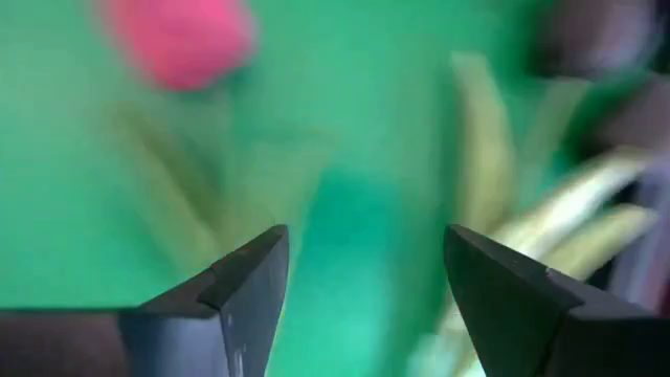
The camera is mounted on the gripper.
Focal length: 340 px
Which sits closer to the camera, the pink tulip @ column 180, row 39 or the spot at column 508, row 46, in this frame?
pink tulip @ column 180, row 39
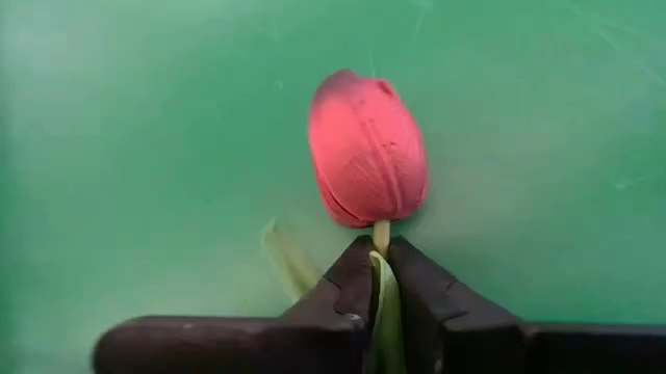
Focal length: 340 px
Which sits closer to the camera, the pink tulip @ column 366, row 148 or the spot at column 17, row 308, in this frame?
pink tulip @ column 366, row 148
